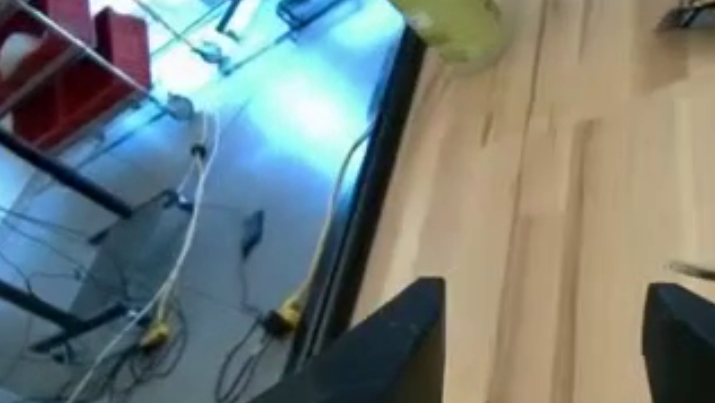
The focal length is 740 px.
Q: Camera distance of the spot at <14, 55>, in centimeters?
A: 391.7 centimeters.
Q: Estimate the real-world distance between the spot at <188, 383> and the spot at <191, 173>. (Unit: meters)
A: 1.298 meters.
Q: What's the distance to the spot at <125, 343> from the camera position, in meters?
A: 2.737 meters.
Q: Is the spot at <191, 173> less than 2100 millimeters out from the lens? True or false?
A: False.
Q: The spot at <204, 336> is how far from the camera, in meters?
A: 2.474 meters.
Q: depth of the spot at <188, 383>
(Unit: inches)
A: 92.7 inches.
